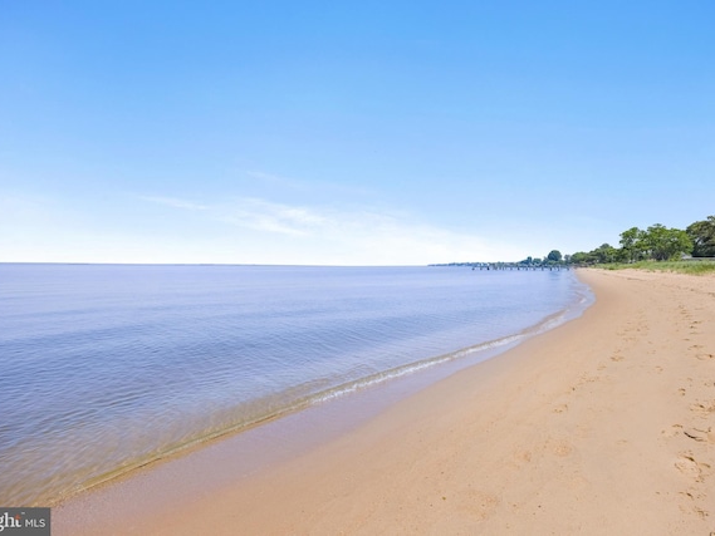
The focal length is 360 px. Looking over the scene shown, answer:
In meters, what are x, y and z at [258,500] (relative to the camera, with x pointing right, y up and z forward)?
(-1.32, -3.11, 4.84)

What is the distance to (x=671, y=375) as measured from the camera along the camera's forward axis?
25.4 feet

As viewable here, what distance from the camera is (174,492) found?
5265 millimetres

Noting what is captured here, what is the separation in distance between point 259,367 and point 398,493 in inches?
340

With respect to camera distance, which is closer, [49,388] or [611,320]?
[49,388]

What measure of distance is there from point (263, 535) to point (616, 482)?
13.5 feet

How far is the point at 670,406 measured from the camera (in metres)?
6.15

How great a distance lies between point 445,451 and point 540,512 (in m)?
1.93

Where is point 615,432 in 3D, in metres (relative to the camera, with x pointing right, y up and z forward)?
(3.96, -2.54, 5.44)

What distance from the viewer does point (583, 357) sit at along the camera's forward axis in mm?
10711

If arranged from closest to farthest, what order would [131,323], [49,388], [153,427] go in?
[153,427] → [49,388] → [131,323]

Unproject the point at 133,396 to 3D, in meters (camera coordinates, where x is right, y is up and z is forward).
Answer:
(-5.98, -3.45, 9.79)

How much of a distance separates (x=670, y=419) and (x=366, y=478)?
4.93 metres

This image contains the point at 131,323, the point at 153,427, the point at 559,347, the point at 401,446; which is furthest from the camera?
the point at 131,323

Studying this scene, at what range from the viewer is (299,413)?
8.24 metres

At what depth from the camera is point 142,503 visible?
5.05m

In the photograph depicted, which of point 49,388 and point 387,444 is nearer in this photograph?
point 387,444

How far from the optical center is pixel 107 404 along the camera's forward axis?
362 inches

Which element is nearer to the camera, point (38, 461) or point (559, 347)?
point (38, 461)

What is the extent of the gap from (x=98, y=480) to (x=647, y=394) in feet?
32.1

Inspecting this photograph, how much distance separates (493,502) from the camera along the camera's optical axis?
4041mm

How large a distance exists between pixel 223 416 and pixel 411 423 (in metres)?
4.26

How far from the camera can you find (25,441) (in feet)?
23.9
